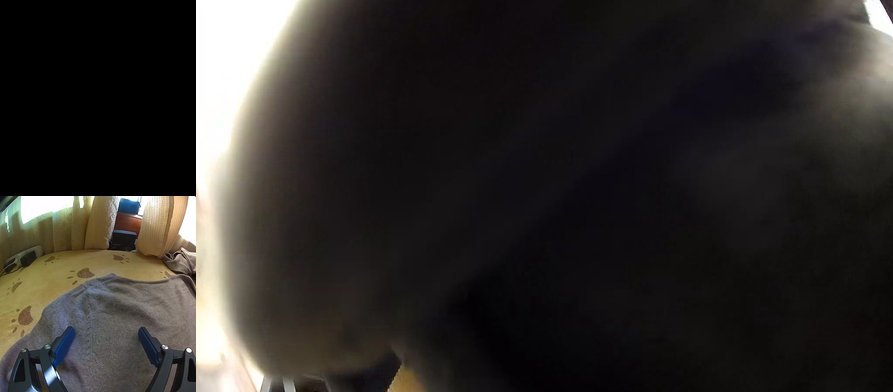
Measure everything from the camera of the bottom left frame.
Would the spot at (33, 252) be more than 14 centimeters from the camera in this shot? True or false? true
Which is the far one, the grey knitted sweater located at (127, 309) or the white power strip located at (37, 249)? the white power strip
Please give distance of the white power strip located at (37, 249) from the spot at (52, 234). Give it in cm. roughly 9.2 centimeters
Tell me: the yellow paw-print bedspread located at (59, 274) or the dark box located at (124, 240), which is nearer the camera? the yellow paw-print bedspread
For the spot at (52, 234) and the spot at (163, 342), which is farther from the camera? the spot at (52, 234)
What's the depth to the spot at (96, 265) in cm? roughly 23.7 centimeters
camera to the spot at (80, 306) distance pls
Give it in cm. roughly 13.9 centimeters
